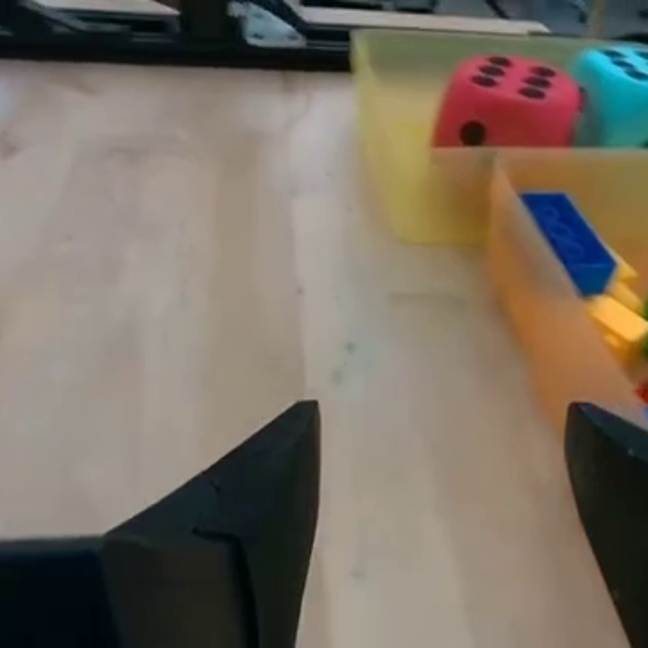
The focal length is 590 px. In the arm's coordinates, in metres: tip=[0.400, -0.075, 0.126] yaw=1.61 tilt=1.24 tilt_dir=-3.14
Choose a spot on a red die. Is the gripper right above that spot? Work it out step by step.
Red die: pixel (508, 99)
Spot straight below the gripper: below the image
Offset right in the image: about 0.056 m
Offset up in the image: about 0.264 m
Image right, in the arm's axes = (cos(yaw), sin(yaw)) = (cos(1.61), sin(1.61)) = (-0.039, 0.999)
Image up, in the arm's axes = (-sin(yaw), cos(yaw)) = (-0.999, -0.039)
Move = offset right * image right + offset up * image up = 0.056 * (-0.039, 0.999) + 0.264 * (-0.999, -0.039) = (-0.266, 0.046) m
Target = tip + move = (0.400, -0.075) + (-0.266, 0.046) = (0.134, -0.029) m
Distance to move = sqrt((-0.266)^2 + 0.046^2) = 0.270 m
Lined up (within 0.02 m)? 0.270 >= 0.02, so no
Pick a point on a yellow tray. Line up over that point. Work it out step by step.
Yellow tray: pixel (400, 146)
Spot straight below the gripper: below the image
Offset right in the image: about -0.003 m
Offset up in the image: about 0.238 m
Image right, in the arm's axes = (cos(yaw), sin(yaw)) = (cos(1.61), sin(1.61)) = (-0.039, 0.999)
Image up, in the arm's axes = (-sin(yaw), cos(yaw)) = (-0.999, -0.039)
Move = offset right * image right + offset up * image up = -0.003 * (-0.039, 0.999) + 0.238 * (-0.999, -0.039) = (-0.238, -0.012) m
Target = tip + move = (0.400, -0.075) + (-0.238, -0.012) = (0.162, -0.087) m
Distance to move = sqrt((-0.238)^2 + (-0.012)^2) = 0.238 m
Lined up already (within 0.02 m)? 0.238 >= 0.02, so no
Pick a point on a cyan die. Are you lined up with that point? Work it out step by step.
Cyan die: pixel (641, 94)
Spot straight below the gripper: below the image
Offset right in the image: about 0.146 m
Offset up in the image: about 0.300 m
Image right, in the arm's axes = (cos(yaw), sin(yaw)) = (cos(1.61), sin(1.61)) = (-0.039, 0.999)
Image up, in the arm's axes = (-sin(yaw), cos(yaw)) = (-0.999, -0.039)
Move = offset right * image right + offset up * image up = 0.146 * (-0.039, 0.999) + 0.300 * (-0.999, -0.039) = (-0.305, 0.134) m
Target = tip + move = (0.400, -0.075) + (-0.305, 0.134) = (0.095, 0.059) m
Distance to move = sqrt((-0.305)^2 + 0.134^2) = 0.333 m
Lined up (within 0.02 m)? 0.333 >= 0.02, so no
